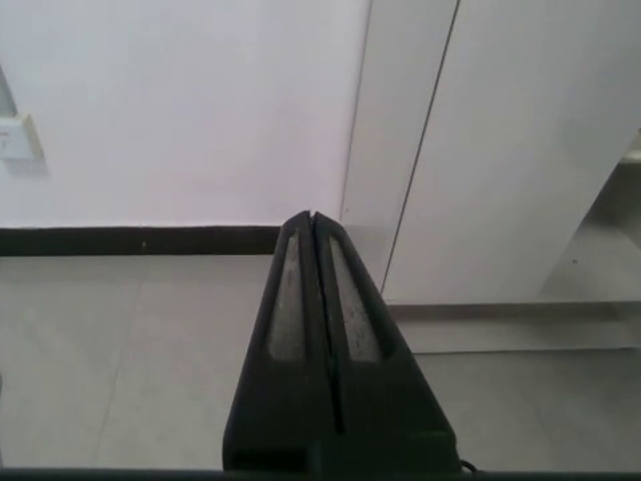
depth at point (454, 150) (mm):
409
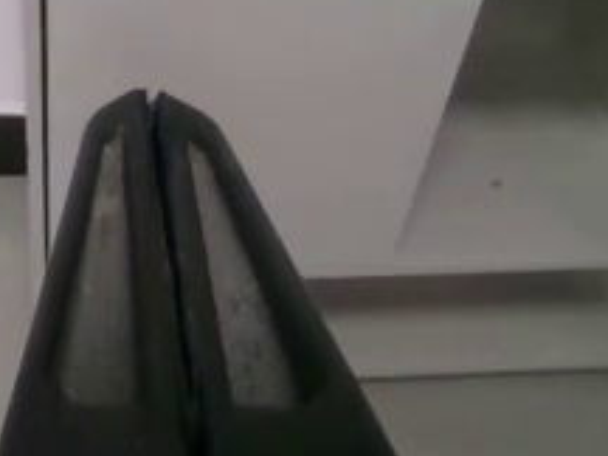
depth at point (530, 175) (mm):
654
